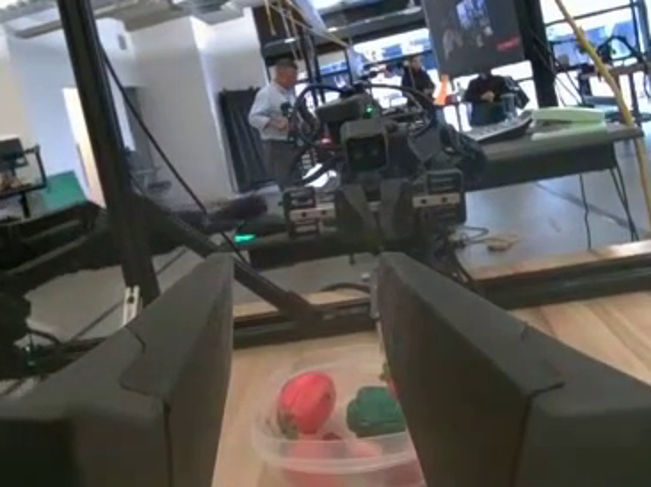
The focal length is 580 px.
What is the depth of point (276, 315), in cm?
80.4
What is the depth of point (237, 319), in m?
0.826
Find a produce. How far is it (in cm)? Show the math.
Location: (305, 409)
Opposite edges: (278, 405), (335, 405)
Apparent span = 335 − 278 = 57 px
Physical span ≈ 4.9 cm
Depth = focal length × physical span / apparent span = 580 × 4.9 / 57 = 49.9 cm
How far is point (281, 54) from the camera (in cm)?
493.4
